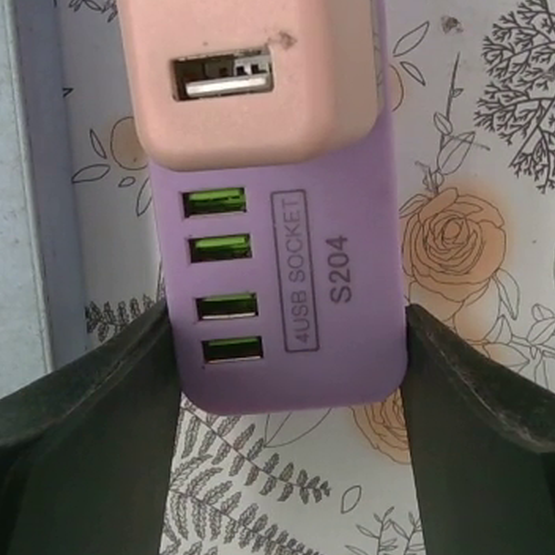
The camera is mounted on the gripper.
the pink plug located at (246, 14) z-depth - 6.9 cm
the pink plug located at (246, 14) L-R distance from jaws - left: 0.4 cm
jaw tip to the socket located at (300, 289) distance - 2.6 cm
